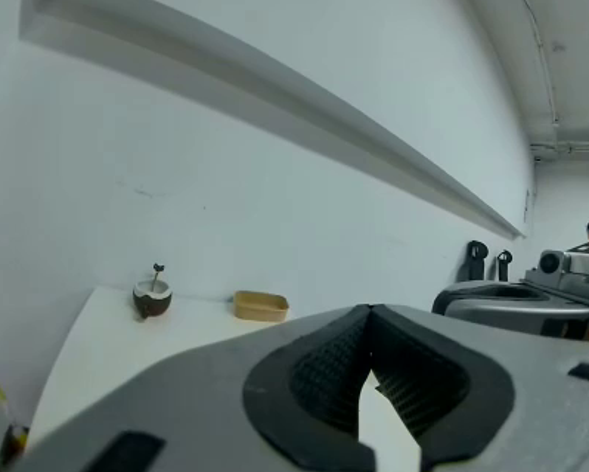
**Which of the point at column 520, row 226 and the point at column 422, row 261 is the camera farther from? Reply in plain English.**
Looks like the point at column 520, row 226.

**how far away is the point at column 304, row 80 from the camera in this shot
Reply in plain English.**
I'd estimate 0.595 m.

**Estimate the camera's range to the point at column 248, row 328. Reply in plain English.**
It's about 0.661 m away.

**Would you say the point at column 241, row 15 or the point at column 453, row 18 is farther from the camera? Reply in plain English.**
the point at column 453, row 18

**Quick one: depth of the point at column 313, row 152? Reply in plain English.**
The camera is 0.804 m from the point at column 313, row 152.

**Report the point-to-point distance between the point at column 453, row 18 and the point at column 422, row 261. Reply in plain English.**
Roughly 1.772 m.

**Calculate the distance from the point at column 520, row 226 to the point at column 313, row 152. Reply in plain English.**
Approximately 3.579 m.

